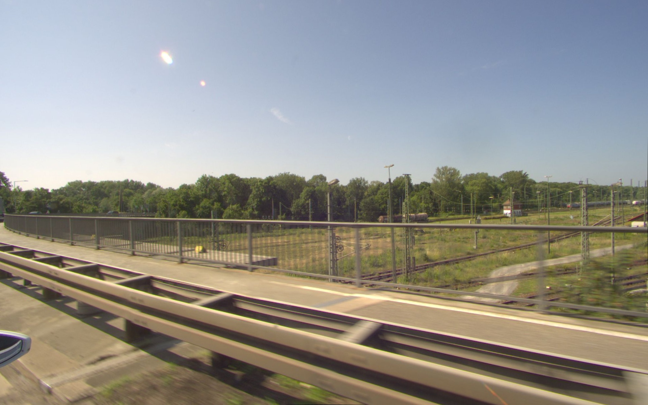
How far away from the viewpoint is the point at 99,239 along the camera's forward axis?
10.5m

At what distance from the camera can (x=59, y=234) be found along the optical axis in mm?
12951

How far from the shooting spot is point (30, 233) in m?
16.7

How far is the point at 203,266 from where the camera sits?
7068 mm

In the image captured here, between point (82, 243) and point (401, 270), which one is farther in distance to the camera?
point (401, 270)

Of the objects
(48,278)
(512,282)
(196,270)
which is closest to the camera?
(48,278)

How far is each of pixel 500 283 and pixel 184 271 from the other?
39046 mm

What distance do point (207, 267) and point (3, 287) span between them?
10.8 feet

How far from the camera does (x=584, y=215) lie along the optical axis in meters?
39.4

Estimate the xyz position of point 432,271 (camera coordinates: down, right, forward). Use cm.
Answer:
(771, 1367, 4203)

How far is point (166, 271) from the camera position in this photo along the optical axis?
6663mm

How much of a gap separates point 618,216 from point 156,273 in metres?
47.4

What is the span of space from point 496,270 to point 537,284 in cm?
801

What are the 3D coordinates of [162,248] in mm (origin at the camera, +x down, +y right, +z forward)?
(958, -4022, 8220)

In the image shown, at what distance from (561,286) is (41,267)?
44142 mm

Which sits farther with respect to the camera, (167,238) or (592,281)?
(167,238)

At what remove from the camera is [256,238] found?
6168 mm

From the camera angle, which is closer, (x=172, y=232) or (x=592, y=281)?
(x=592, y=281)

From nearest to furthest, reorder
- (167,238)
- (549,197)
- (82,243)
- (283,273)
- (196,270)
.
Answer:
(196,270) < (167,238) < (82,243) < (283,273) < (549,197)

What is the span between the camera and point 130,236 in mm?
9239

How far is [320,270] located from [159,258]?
37.1m

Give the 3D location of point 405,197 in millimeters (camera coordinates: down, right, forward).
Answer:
(-2035, 14874, 60672)

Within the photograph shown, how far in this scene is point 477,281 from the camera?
39308 mm
